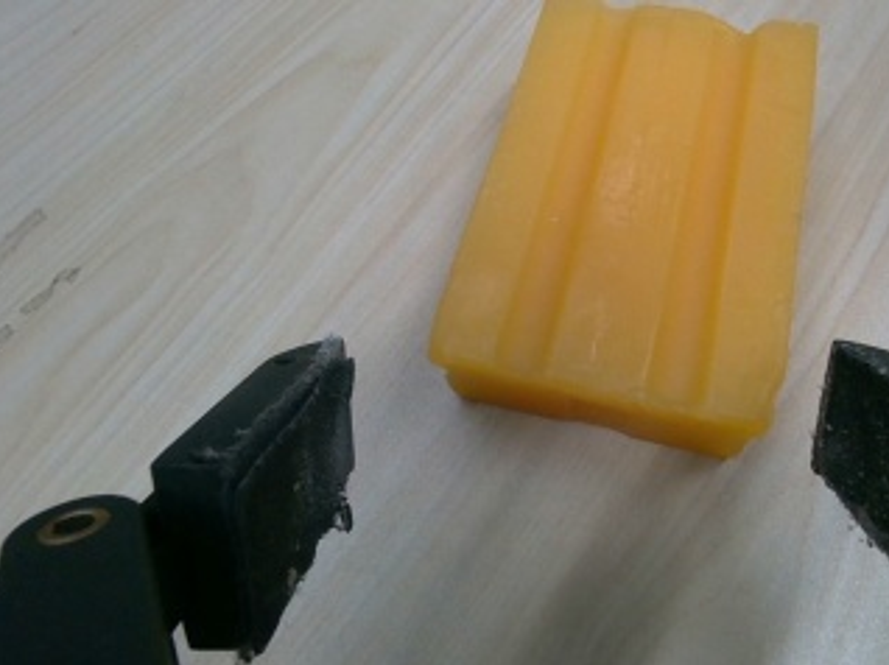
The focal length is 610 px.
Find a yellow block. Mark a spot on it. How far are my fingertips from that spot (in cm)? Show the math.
Where the fingertips would meet: pixel (583, 375), depth: about 11.4 cm
Yellow block: pixel (633, 222), depth: about 13.1 cm
Forward = object depth - fingertip depth = 13.1 - 11.4 = 1.7 cm
Right of the fingertips: about 1.2 cm
Down from the fingertips: about -3.2 cm
Total distance = sqrt(forward^2 + right^2 + down^2) = sqrt(1.7^2 + 1.2^2 + (-3.2)^2) = 3.8 cm
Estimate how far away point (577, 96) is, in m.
0.145
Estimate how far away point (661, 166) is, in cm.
13.6
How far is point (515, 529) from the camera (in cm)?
13.8
